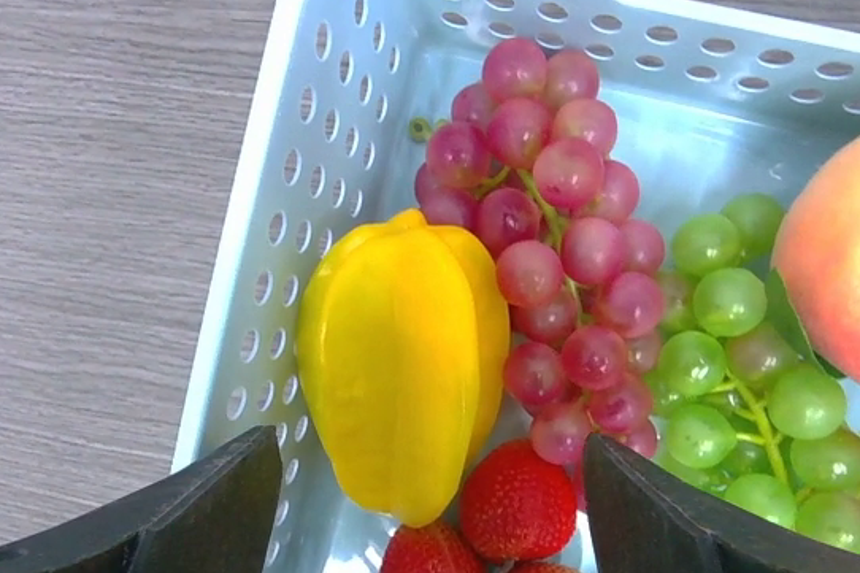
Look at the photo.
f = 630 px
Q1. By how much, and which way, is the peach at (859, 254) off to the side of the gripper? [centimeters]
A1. About 9.4 centimeters right.

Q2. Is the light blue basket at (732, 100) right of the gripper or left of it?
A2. Easy: right.

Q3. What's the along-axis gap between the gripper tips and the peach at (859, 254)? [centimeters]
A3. Estimated 2.4 centimeters.

